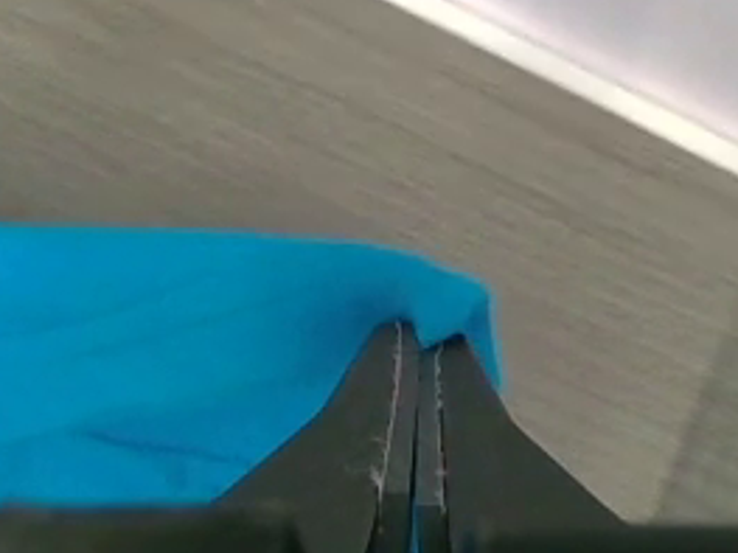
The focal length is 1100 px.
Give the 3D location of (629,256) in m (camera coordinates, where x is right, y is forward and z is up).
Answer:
(0.089, 0.370, 0.007)

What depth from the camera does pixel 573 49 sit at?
38.0 cm

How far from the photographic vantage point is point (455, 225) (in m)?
0.365

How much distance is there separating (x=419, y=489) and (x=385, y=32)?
11.91 inches

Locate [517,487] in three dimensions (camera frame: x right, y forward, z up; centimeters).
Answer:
(1.2, 9.1, -1.7)

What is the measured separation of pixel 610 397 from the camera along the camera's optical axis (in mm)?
359

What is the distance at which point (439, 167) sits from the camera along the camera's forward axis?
14.51 inches

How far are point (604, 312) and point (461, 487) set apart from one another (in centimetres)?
28.3

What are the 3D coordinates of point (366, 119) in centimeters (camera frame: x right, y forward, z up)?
(-0.1, 36.9, 5.3)

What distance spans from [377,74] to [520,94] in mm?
50

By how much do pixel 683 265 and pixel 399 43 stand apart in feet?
0.406

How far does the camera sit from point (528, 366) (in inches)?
14.08

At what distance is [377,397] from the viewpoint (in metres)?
0.116

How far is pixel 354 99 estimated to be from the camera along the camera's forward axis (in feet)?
1.214

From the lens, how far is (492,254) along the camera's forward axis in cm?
36.4

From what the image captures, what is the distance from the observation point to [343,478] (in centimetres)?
9.4

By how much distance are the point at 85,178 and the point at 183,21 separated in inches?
2.47
